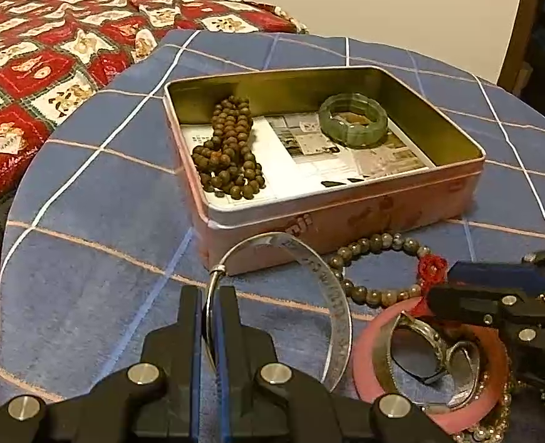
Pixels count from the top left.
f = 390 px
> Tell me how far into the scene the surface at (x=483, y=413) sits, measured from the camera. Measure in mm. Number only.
143
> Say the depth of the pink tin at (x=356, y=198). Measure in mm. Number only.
205
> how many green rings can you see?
Just one.
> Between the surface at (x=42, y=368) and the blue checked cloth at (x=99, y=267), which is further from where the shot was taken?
blue checked cloth at (x=99, y=267)
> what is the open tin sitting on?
It's sitting on the blue cloth with crossing lines.
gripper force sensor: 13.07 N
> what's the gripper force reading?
The gripper force reads 13.07 N.
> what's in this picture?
A robot gripper is at a silver bangle in front of an open tin, with beads and other bangles around, on a blue cloth with lines.
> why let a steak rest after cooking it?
Resting helps it keep more of its juices when you cut it.
